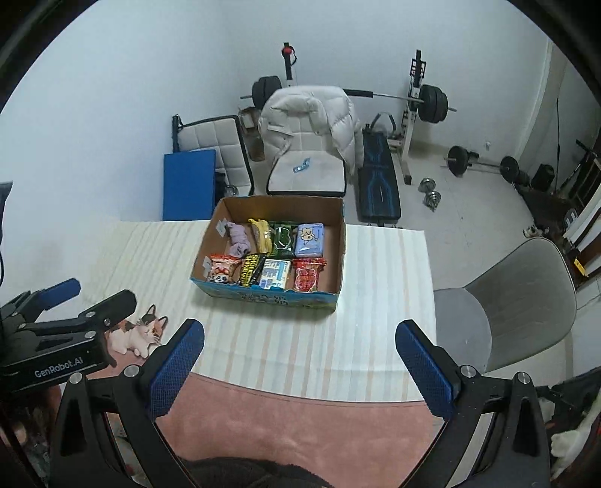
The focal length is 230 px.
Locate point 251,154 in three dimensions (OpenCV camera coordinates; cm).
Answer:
(-44.5, -89.1, 193.6)

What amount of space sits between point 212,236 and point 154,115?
32.17 inches

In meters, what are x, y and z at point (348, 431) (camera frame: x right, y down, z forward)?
(0.099, 0.366, 0.367)

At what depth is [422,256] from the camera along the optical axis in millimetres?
567

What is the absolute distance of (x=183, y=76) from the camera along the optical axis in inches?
34.83

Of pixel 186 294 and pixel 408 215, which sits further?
pixel 408 215

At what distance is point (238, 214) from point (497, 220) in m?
1.984

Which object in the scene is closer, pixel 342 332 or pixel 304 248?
pixel 342 332

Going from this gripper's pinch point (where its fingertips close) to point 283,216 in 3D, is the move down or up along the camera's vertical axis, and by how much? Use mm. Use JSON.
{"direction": "up", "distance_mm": 136}

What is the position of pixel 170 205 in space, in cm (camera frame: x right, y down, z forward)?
(-65.5, -24.3, 102.9)

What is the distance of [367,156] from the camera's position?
1.594 m

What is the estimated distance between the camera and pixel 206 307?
54.8 centimetres

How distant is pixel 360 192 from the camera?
149.5 centimetres

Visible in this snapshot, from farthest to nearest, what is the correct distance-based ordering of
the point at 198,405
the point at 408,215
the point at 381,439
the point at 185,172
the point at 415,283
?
the point at 408,215 > the point at 185,172 > the point at 415,283 > the point at 198,405 > the point at 381,439

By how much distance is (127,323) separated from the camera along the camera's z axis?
0.531 metres

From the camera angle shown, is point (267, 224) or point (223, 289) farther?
point (267, 224)

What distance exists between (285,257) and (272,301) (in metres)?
0.119

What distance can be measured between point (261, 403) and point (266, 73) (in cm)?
206.3

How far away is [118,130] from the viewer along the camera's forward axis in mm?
631

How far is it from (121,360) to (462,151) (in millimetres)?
2463

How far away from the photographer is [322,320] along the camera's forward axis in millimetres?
508

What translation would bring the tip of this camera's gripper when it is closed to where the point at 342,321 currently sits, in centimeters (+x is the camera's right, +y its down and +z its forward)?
(9.3, 11.7, 37.2)

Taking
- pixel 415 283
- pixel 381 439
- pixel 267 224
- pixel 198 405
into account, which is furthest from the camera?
pixel 267 224

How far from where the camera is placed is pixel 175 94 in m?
0.885

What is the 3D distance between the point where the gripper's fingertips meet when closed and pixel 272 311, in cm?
41.8

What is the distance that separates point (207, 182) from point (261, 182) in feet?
2.563

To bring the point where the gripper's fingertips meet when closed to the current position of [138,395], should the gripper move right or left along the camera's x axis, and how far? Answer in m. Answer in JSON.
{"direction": "left", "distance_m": 0.057}
